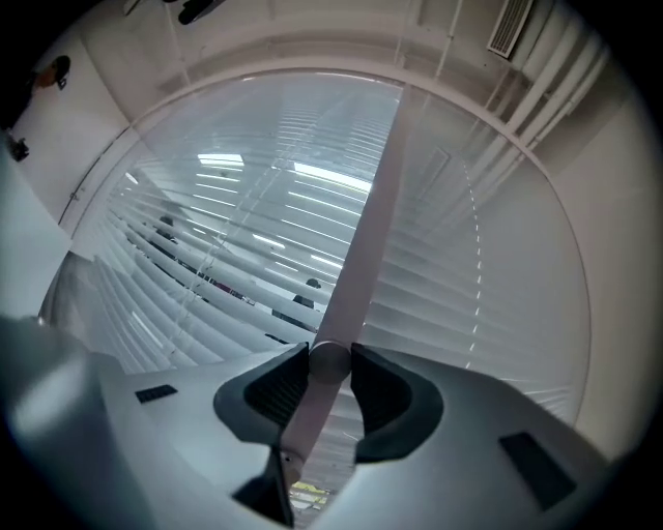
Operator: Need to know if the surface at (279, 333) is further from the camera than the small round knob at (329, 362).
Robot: yes
